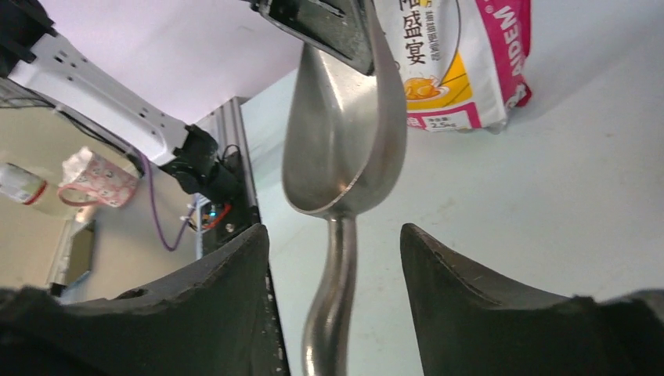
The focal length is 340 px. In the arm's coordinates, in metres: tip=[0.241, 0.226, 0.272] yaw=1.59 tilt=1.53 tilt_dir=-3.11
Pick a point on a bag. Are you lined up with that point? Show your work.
Bag: at (457, 39)
Where the gripper would land, going straight down: (339, 234)
Gap right in the image ≈ 0.090 m
Gap up in the image ≈ 0.254 m
Image right, in the arm's axes = (cos(yaw), sin(yaw)) = (cos(1.59), sin(1.59)) = (-0.019, 1.000)
Image up, in the arm's axes = (-sin(yaw), cos(yaw)) = (-1.000, -0.019)
Move = gap right × image right + gap up × image up = 0.090 × (-0.019, 1.000) + 0.254 × (-1.000, -0.019) = (-0.256, 0.085) m
New position = tip + move = (0.241, 0.226) + (-0.256, 0.085) = (-0.015, 0.311) m
Distance to move = √((-0.256)² + 0.085²) = 0.270 m
Lined up (within 0.02 m)? 0.270 ≥ 0.02, so no
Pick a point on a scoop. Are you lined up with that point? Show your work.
Scoop: at (344, 150)
Where the gripper would land, going straight down: (339, 234)
Gap right in the image ≈ -0.003 m
Gap up in the image ≈ 0.065 m
Image right, in the arm's axes = (cos(yaw), sin(yaw)) = (cos(1.59), sin(1.59)) = (-0.019, 1.000)
Image up, in the arm's axes = (-sin(yaw), cos(yaw)) = (-1.000, -0.019)
Move = gap right × image right + gap up × image up = -0.003 × (-0.019, 1.000) + 0.065 × (-1.000, -0.019) = (-0.065, -0.004) m
New position = tip + move = (0.241, 0.226) + (-0.065, -0.004) = (0.176, 0.222) m
Distance to move = √((-0.065)² + (-0.004)²) = 0.065 m
Lined up (within 0.02 m)? 0.065 ≥ 0.02, so no
